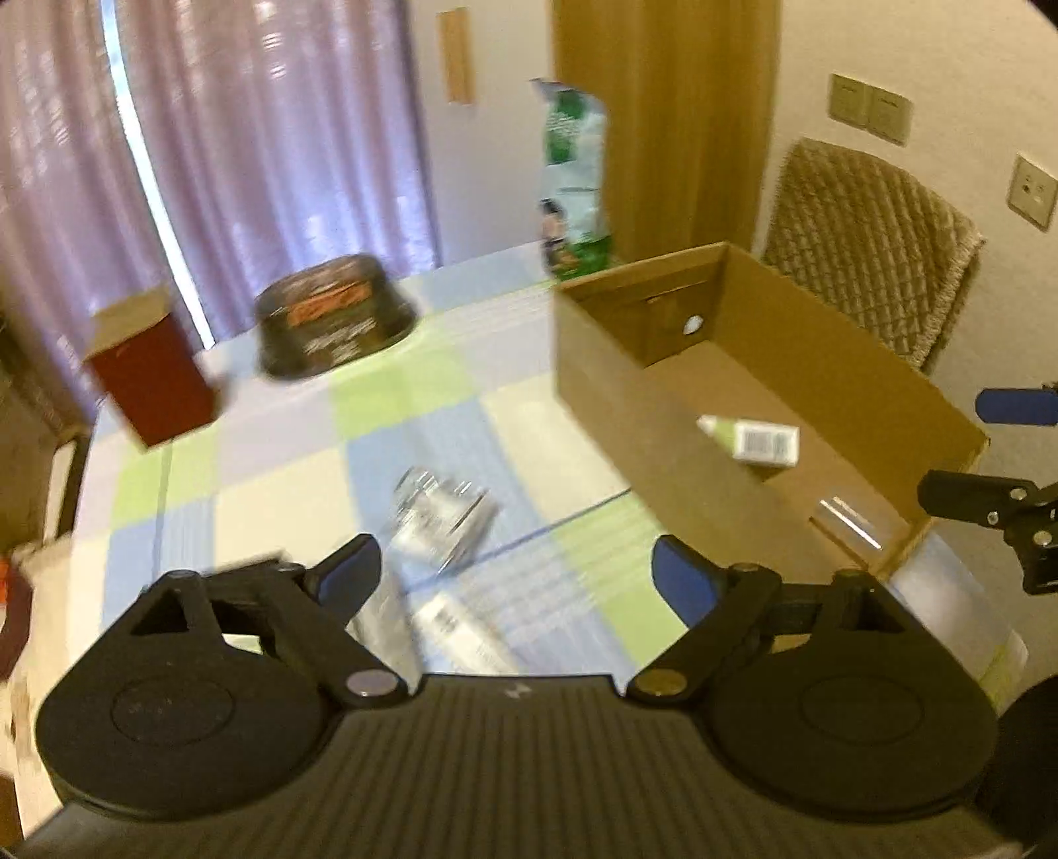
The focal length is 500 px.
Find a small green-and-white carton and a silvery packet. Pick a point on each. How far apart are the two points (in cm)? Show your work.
Small green-and-white carton: at (754, 441), depth ≈ 28.9 cm
Silvery packet: at (443, 521), depth ≈ 37.4 cm
Offset in the image plane ≈ 21.8 cm
Depth offset = 37.4 - 28.9 = 8.5 cm
Distance = sqrt(offset in the image plane^2 + depth offset^2) = sqrt(21.8^2 + 8.5^2) = 23.4 cm
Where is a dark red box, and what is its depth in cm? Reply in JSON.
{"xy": [152, 375], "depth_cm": 41.7}
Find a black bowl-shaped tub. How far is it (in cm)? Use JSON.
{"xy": [338, 318], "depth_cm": 52.2}
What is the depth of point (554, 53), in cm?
55.7
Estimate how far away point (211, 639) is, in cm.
6.2
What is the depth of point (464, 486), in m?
0.396
